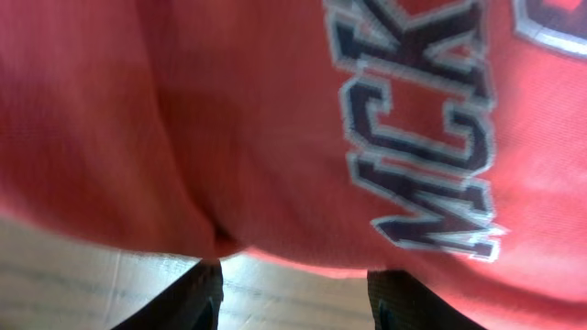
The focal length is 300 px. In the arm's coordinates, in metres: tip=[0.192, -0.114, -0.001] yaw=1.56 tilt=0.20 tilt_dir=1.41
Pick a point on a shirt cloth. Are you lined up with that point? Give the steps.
Shirt cloth: at (274, 119)
Going straight down, the gripper lands at: (290, 261)
Offset right in the image ≈ -0.004 m
Offset up in the image ≈ 0.047 m
Image right, in the arm's axes = (cos(yaw), sin(yaw)) = (cos(1.56), sin(1.56)) = (0.011, 1.000)
Image up, in the arm's axes = (-sin(yaw), cos(yaw)) = (-1.000, 0.011)
Move = offset right · image right + offset up · image up = -0.004 · (0.011, 1.000) + 0.047 · (-1.000, 0.011) = (-0.047, -0.003) m
Goal = tip + move = (0.192, -0.114) + (-0.047, -0.003) = (0.145, -0.117) m
Distance to move = √((-0.047)² + (-0.003)²) = 0.047 m
Lined up (within 0.02 m)? 0.047 ≥ 0.02, so no
